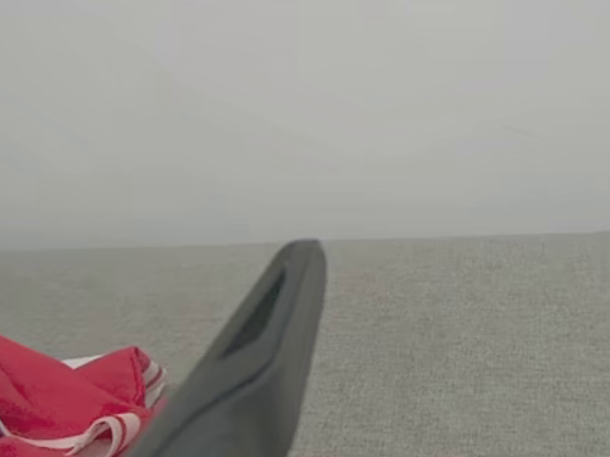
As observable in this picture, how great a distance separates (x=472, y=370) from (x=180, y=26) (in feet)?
1.267

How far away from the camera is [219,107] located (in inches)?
24.80

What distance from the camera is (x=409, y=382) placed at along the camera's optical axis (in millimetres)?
361

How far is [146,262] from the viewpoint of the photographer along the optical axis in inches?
21.08

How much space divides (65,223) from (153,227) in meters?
0.083

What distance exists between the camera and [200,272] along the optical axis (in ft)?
1.651

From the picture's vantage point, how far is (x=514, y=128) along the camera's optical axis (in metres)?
0.584

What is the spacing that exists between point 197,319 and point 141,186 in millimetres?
264

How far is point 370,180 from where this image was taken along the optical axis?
2.082 feet

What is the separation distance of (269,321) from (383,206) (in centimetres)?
55.6

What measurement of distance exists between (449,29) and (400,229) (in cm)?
19.0

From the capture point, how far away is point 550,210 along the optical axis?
2.013ft

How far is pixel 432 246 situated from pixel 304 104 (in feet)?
0.650

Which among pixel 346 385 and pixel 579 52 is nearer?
pixel 346 385

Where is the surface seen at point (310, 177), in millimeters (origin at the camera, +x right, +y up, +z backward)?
(5, 45, -645)

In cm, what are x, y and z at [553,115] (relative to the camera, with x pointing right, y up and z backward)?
(20.8, 9.3, -57.2)

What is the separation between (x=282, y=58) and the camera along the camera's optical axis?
1.957ft

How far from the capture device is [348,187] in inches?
25.30

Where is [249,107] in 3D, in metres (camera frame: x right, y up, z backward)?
(-0.046, 0.104, -0.624)
